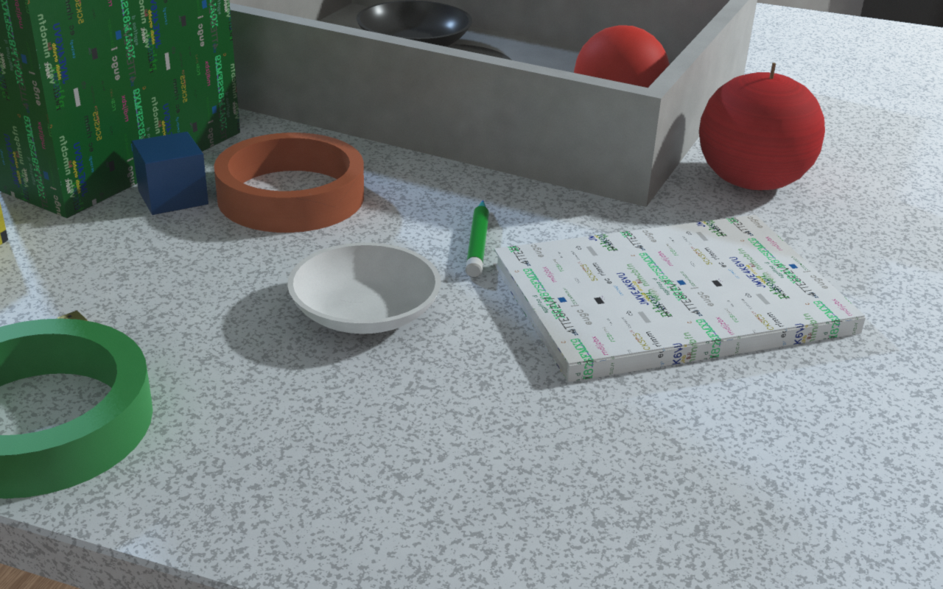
<question>Could you tell me how far apart the bowl @ (x=364, y=286) and the pen @ (x=477, y=241) really are in mm? No need to be exact. Leave out the unit.</question>
<answer>78</answer>
<question>What depth would a depth sensor at the camera report for pixel (x=633, y=30) in mm? No need to be exact. Leave out the unit.</question>
<answer>794</answer>
<question>camera to the bowl @ (x=364, y=286) distance pls
Use mm. No need to be exact. Leave out the unit.</question>
<answer>620</answer>
<question>Find the depth of the book @ (x=671, y=296). Use mm. No need to be exact. Leave out the unit.</question>
<answer>610</answer>
<question>Out of pixel (x=207, y=66) and pixel (x=829, y=101), which is closer in?</question>
<answer>pixel (x=207, y=66)</answer>
<question>Which of these two is further from the camera: pixel (x=891, y=426), the pen @ (x=477, y=241)?</question>
<answer>pen @ (x=477, y=241)</answer>
<question>Compute the norm of the vector from the book @ (x=671, y=296) to pixel (x=891, y=426). Use mm. No need to be exact. Leave out the unit.</question>
<answer>133</answer>
<question>What distance is there between pixel (x=633, y=30) and pixel (x=829, y=101) in mm? No need to be exact. Leave out the unit.</question>
<answer>194</answer>
